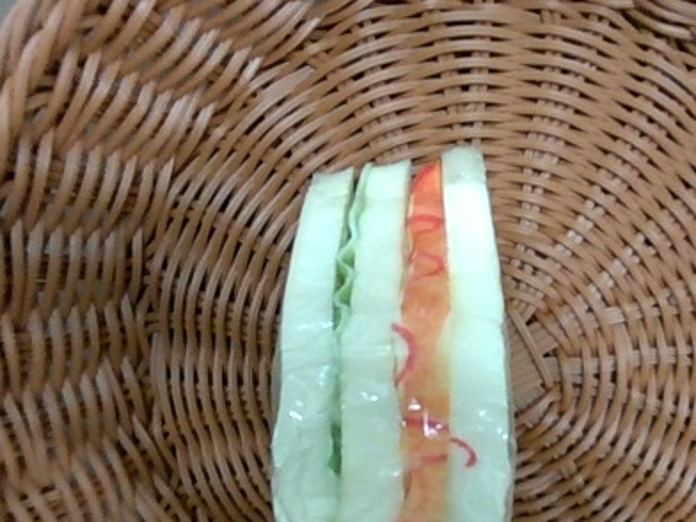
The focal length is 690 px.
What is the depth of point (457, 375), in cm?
14.0
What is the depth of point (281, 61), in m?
0.204
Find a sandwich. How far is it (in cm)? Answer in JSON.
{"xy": [391, 444], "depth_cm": 13.3}
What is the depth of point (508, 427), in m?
0.138
